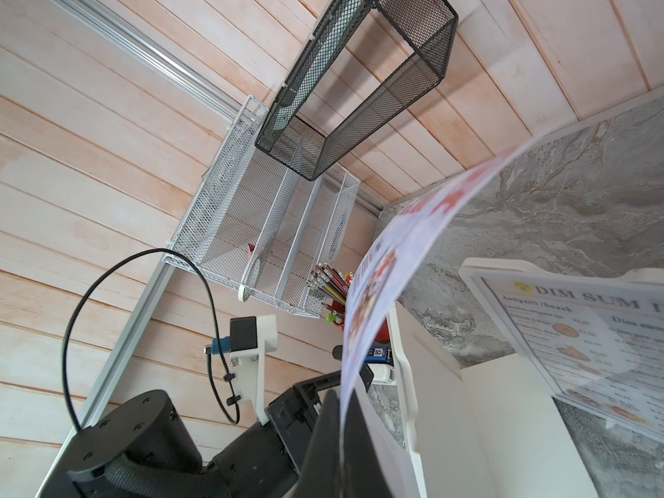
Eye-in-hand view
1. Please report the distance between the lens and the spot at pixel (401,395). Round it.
Approx. 25 cm
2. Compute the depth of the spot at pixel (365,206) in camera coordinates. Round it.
Approx. 84 cm
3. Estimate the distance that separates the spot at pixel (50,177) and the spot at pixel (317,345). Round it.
Approx. 63 cm
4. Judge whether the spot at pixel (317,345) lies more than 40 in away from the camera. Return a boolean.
False
